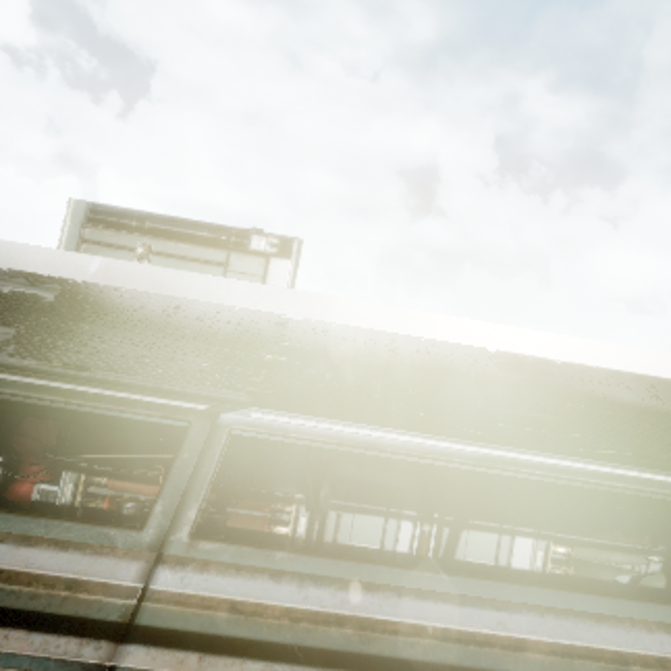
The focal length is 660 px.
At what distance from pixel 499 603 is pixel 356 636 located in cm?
60

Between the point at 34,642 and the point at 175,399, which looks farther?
the point at 175,399

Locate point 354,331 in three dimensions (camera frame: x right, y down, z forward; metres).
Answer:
(0.17, -0.02, 5.03)

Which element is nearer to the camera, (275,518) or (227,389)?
(227,389)

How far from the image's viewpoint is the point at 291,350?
187 inches

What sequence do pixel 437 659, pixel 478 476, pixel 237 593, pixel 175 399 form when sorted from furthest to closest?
pixel 478 476, pixel 175 399, pixel 237 593, pixel 437 659

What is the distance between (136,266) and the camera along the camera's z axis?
5.46 meters

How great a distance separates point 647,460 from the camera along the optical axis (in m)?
4.13

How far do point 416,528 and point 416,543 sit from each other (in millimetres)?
212

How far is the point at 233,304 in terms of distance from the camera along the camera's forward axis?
5.38m

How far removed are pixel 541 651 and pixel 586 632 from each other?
22cm

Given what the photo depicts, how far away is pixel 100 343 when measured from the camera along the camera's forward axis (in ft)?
15.1

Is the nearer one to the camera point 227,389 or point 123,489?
point 227,389

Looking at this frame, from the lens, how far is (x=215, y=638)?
2.55 metres

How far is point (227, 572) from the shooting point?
274 cm

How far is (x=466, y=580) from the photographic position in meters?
2.74

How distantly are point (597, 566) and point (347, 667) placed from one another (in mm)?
8971

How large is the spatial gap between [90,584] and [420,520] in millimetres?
7984

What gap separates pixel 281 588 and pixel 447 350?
2.62m

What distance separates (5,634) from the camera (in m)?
2.55

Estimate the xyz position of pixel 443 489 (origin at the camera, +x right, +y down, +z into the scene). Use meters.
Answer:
(1.75, 2.44, 10.33)

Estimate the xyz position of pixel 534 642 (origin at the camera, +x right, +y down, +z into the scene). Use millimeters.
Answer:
(797, 1223, 2549)

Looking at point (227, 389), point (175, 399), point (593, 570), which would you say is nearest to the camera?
point (175, 399)
